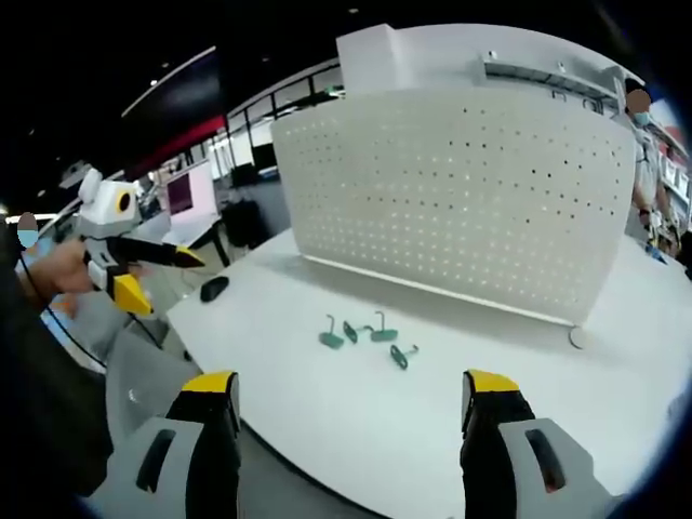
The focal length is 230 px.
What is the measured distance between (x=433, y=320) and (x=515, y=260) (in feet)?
0.59

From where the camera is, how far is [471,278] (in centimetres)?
37.4

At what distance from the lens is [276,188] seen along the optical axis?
234.2 cm

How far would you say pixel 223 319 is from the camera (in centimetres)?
44.7

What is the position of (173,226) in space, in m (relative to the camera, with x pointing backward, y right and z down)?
(-0.807, -0.805, -0.189)

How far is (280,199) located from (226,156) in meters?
3.63

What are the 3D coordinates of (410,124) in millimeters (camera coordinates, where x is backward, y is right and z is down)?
(-295, 93, -221)

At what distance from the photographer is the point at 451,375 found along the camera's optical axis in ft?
0.91

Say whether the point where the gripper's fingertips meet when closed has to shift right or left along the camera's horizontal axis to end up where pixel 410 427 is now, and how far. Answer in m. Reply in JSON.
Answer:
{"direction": "right", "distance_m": 0.063}

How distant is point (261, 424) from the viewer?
0.809 feet

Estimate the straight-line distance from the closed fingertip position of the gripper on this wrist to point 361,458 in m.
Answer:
0.18

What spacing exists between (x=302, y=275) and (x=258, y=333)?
7.73 inches

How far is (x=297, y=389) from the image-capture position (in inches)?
11.65

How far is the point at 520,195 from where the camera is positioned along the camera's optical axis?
25.4cm

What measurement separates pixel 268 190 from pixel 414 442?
104.07 inches

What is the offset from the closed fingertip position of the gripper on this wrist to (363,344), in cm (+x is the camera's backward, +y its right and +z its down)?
(-22.9, 1.1, 6.8)

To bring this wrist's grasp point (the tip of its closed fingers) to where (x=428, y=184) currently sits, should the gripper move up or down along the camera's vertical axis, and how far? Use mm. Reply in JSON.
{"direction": "up", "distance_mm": 189}

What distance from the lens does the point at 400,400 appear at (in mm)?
263

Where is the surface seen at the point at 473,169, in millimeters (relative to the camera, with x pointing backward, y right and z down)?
(-280, 181, -145)

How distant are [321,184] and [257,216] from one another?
248.0 centimetres

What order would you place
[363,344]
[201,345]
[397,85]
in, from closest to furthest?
1. [363,344]
2. [201,345]
3. [397,85]

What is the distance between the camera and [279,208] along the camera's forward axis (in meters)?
2.47

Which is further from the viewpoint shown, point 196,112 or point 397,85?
point 397,85

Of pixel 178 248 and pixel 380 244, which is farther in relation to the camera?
pixel 380 244

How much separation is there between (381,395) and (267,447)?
0.573 ft

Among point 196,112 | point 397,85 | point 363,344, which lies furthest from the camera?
point 397,85
